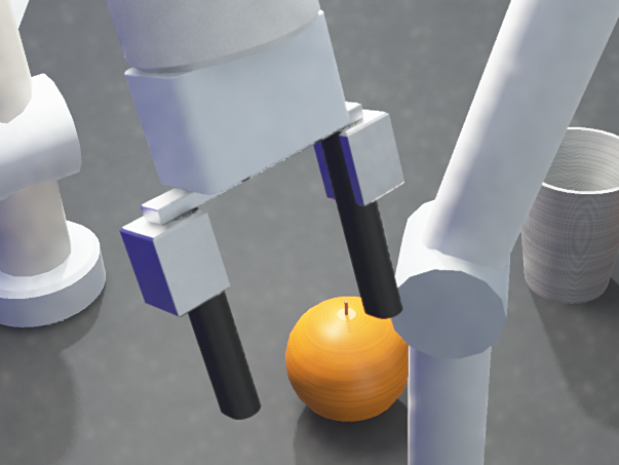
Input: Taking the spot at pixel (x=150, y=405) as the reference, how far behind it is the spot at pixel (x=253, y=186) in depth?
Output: 21.4 centimetres.
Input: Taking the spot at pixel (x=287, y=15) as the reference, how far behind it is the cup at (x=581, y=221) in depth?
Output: 37.4 centimetres.
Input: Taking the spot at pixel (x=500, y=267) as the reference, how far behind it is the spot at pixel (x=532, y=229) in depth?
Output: 27.5 centimetres.
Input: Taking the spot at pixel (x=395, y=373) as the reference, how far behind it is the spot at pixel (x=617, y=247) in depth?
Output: 9.8 centimetres.
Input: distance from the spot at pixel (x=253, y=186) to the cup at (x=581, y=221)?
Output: 31.4 centimetres.
